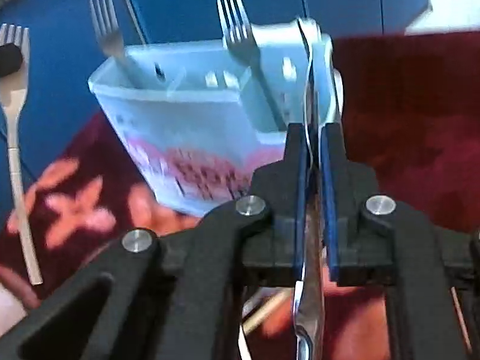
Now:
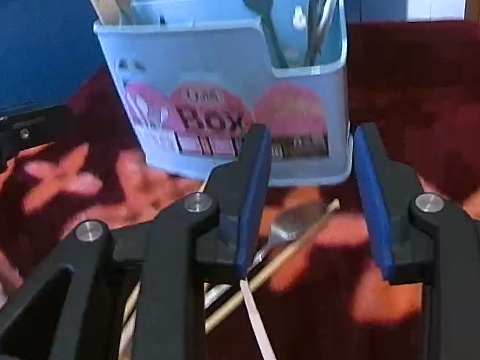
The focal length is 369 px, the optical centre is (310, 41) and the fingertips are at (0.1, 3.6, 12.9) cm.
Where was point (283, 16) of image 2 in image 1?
[273, 67]
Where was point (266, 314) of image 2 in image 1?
[256, 354]
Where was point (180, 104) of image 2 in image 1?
[176, 159]
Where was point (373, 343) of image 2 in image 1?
out of view
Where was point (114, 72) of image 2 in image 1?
[113, 124]
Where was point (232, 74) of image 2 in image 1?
[220, 138]
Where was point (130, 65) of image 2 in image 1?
[126, 122]
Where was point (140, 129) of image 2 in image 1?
[145, 172]
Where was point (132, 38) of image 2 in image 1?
[124, 102]
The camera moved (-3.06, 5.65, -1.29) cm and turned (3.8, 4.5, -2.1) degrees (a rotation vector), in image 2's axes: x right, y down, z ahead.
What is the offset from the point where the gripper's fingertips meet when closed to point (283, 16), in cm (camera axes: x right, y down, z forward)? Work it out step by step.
Match in image 1: (273, 67)
Lens distortion: small
With the camera's turn undone = (273, 67) rotated by (-3.8, -4.5, 2.1) degrees = (242, 90)
Shift in y = 90 − 16 = 74 px
Pixels from centre = 90 − 41 = 49 px
Depth = (focal length × move down − pixels from centre × move ahead) / shift = (369 × 5.65 − 49 × (-1.29)) / 74 = (2084.85 − (-63.21)) / 74 = 2148.06 / 74 = 29.0 cm
Right of the camera = (x − centre x) × depth / focal length = (283 − 310) × 29.0 / 369 = -2.1 cm
Down from the camera = (y − centre y) × depth / focal length = (16 − 41) × 29.0 / 369 = -2.0 cm
From the fingertips = (right, down, depth) − fingertips = (-2.1, -2.0, 29.0) − (0.1, 3.6, 12.9) = (-2.2, -5.6, 16.1) cm
Between the fingers? no
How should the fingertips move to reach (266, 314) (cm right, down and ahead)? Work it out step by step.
Match in image 1: (256, 354)
Lens distortion: too large to triangulate
Estimated depth ≈ 17.5 cm
Right of the camera ≈ -2.6 cm
Down from the camera ≈ 16.2 cm
From the fingertips = (right, down, depth) − fingertips = (-2.6, 16.2, 17.5) − (0.1, 3.6, 12.9) = (-2.7, 12.6, 4.6) cm
Between the fingers? no
